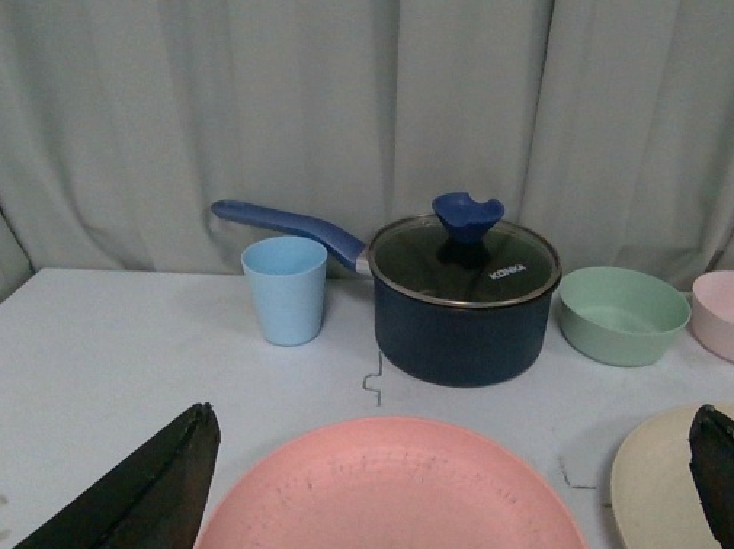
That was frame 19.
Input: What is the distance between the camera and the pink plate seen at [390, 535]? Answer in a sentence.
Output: The depth is 370 millimetres.
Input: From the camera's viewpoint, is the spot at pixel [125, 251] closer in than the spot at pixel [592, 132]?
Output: no
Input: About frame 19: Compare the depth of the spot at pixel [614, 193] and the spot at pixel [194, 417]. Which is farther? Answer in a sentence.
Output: It would be the spot at pixel [614, 193].
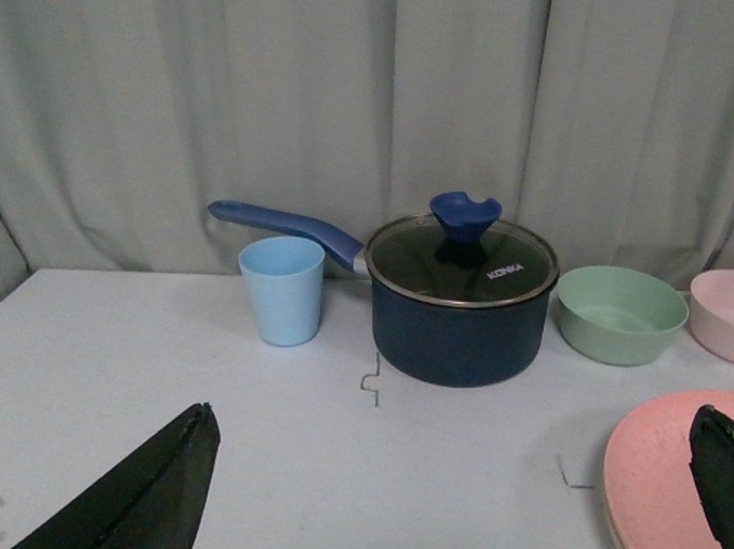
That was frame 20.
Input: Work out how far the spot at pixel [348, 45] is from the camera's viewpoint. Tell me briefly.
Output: Close to 501 millimetres.
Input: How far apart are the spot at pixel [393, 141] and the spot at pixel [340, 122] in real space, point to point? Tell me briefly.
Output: Around 51 millimetres.
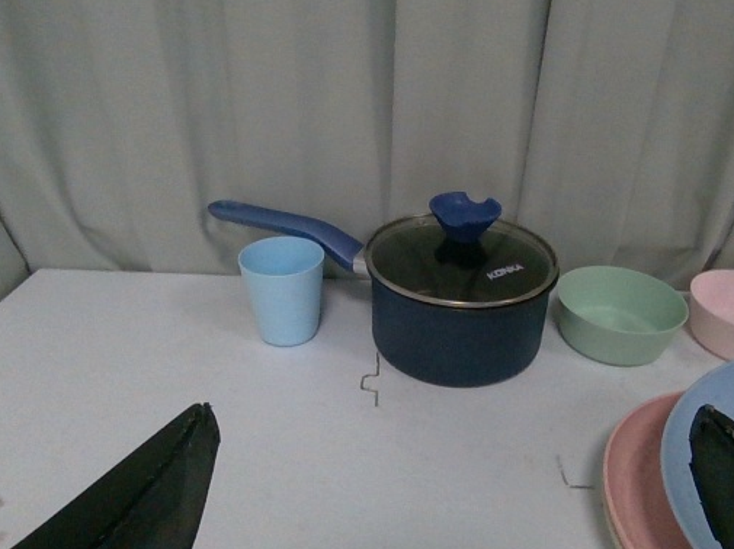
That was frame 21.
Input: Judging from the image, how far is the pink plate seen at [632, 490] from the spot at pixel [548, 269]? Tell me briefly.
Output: approx 189 millimetres
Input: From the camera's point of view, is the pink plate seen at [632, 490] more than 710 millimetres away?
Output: no
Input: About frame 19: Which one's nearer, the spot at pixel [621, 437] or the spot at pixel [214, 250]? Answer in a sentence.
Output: The spot at pixel [621, 437] is nearer.
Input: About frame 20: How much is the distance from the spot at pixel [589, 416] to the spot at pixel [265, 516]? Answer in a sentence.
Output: That's roughly 268 millimetres.
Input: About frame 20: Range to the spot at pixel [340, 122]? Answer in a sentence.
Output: The depth is 538 millimetres.
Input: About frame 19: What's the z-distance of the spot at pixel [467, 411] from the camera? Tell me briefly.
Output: About 475 millimetres.
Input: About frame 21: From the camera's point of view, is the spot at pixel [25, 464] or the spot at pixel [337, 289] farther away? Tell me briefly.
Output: the spot at pixel [337, 289]
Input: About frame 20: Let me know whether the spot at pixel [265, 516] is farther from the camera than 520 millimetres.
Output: no
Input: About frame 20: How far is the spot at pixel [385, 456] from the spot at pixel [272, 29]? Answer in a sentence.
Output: The distance is about 359 millimetres.
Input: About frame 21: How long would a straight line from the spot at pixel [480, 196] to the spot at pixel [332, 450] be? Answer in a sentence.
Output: My estimate is 287 millimetres.
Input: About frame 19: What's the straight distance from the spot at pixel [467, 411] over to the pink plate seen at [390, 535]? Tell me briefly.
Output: ~137 millimetres
